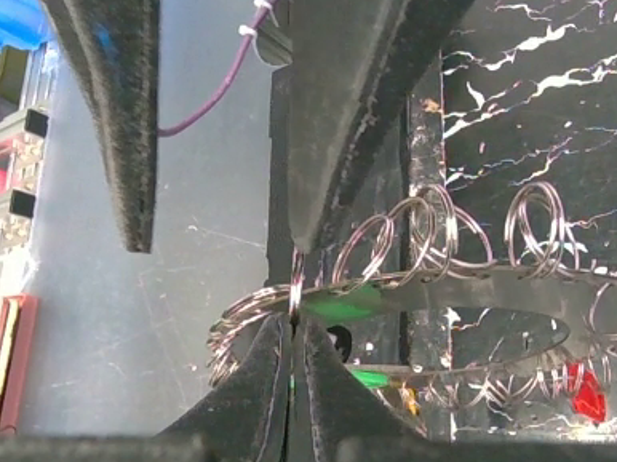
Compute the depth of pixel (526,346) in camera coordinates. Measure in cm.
35.8 cm from the camera.
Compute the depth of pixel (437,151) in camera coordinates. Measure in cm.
43.3 cm from the camera.
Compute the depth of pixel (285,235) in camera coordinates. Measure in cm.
49.3 cm from the camera.
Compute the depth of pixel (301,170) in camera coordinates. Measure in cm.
13.3 cm from the camera.
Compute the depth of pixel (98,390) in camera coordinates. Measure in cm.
58.6 cm from the camera.
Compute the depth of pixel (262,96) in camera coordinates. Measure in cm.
55.4 cm from the camera.
